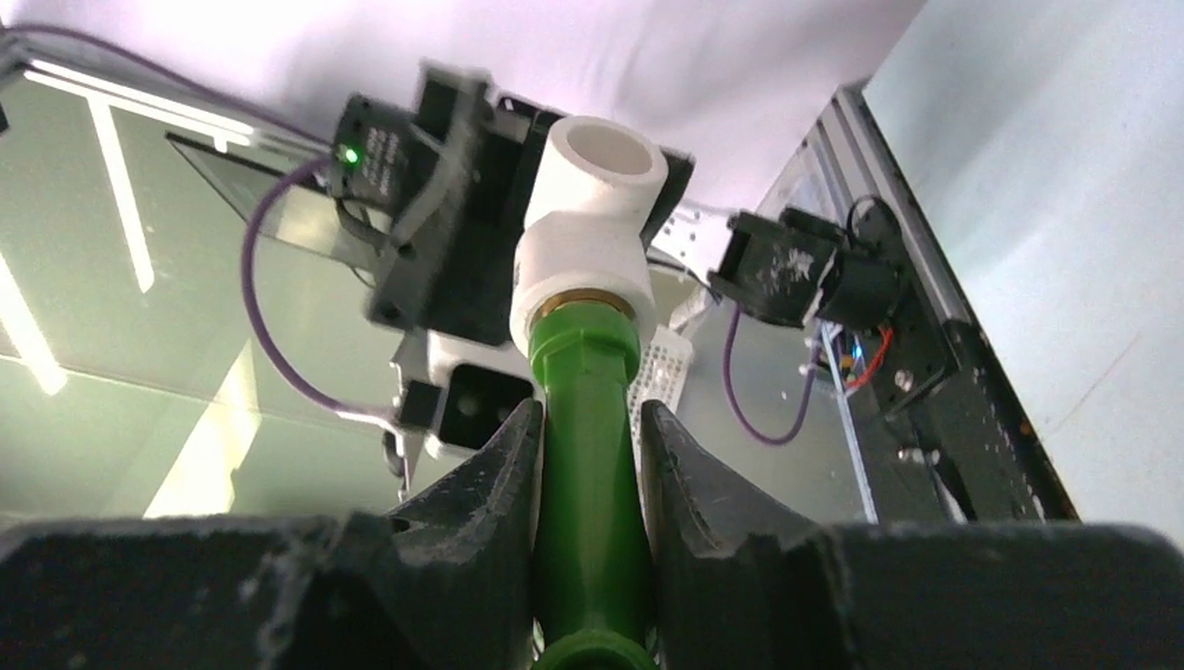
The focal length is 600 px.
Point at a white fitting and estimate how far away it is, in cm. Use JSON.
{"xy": [564, 233], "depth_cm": 16.7}
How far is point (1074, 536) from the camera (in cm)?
3.3
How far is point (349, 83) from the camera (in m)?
0.719
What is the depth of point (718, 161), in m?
0.770
